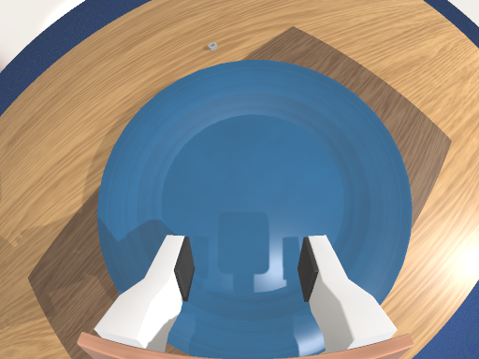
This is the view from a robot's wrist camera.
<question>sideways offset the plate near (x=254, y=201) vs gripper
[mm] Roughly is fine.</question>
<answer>Looks like 7 millimeters right.</answer>
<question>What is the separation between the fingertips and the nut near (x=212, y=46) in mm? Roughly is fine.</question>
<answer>Distance is 250 millimeters.</answer>
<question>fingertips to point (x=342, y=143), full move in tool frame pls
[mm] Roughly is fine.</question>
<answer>84 millimeters right, 29 millimeters up and 100 millimeters forward, gripper frame.</answer>
